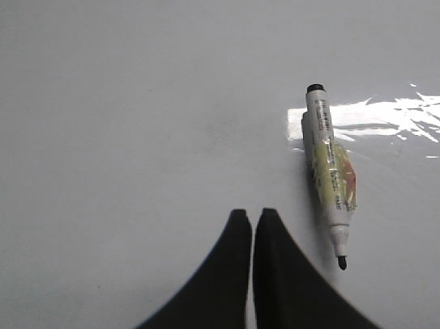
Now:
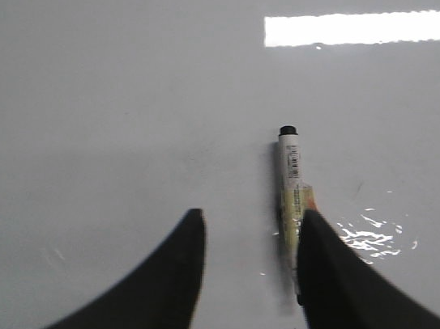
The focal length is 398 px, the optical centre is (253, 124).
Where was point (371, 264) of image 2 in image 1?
[425, 231]
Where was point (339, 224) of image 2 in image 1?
[381, 188]
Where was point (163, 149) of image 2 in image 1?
[186, 120]
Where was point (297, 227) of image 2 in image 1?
[332, 179]
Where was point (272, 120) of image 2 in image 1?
[298, 89]
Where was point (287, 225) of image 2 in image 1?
[320, 180]
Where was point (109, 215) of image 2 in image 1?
[128, 186]
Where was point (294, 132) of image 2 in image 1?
[322, 88]
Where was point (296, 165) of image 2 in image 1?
[326, 118]
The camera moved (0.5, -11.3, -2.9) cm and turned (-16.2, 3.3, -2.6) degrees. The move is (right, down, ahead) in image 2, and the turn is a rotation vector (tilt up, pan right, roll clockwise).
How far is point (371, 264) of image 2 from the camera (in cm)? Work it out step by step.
Same point in image 1: (425, 231)
Lens distortion: small
Without the rotation = (425, 231) rotated by (16.2, -3.3, 2.6) degrees = (391, 122)
Parallax in y = 122 - 264 = -142 px
Pixels from centre = 122 - 124 = -2 px
Depth = (focal length × move down - pixels from centre × move ahead) / parallax = (398 × (-11.3) - (-2) × (-2.9)) / (-142) = (-4497.4 - 5.8) / (-142) = -4503.2 / (-142) = 31.7 cm
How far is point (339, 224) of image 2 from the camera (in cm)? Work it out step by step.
Same point in image 1: (381, 188)
Lens distortion: small
Without the rotation = (381, 188) rotated by (16.2, -3.3, 2.6) degrees = (355, 80)
Parallax in y = 80 - 224 = -144 px
Pixels from centre = 80 - 124 = -44 px
Depth = (focal length × move down - pixels from centre × move ahead) / parallax = (398 × (-11.3) - (-44) × (-2.9)) / (-144) = (-4497.4 - 127.6) / (-144) = -4625 / (-144) = 32.1 cm
